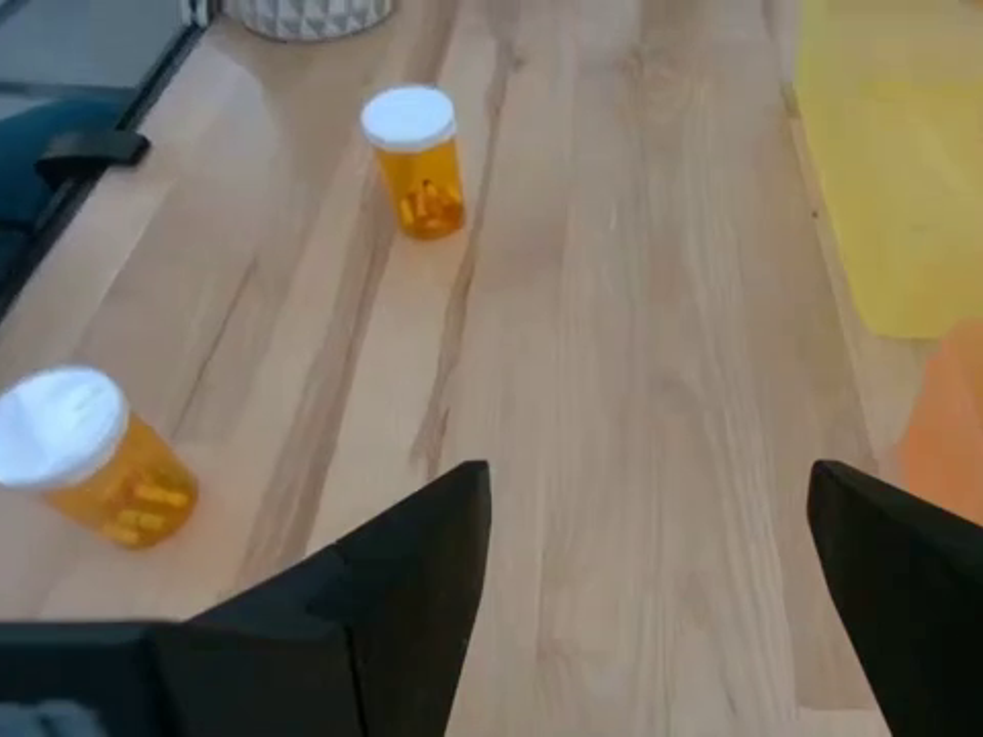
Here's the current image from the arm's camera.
If this photo were printed on thin paper and held up to a light, would the bottle seen at <406, 119> look to the right or left of the white cap seen at <52, 428> when seen from the back?
Left.
If the bottle seen at <406, 119> were stacked directly on top of the white cap seen at <52, 428>, which way would the bottle seen at <406, 119> have to shift sideways in the image: right or left?
Left.
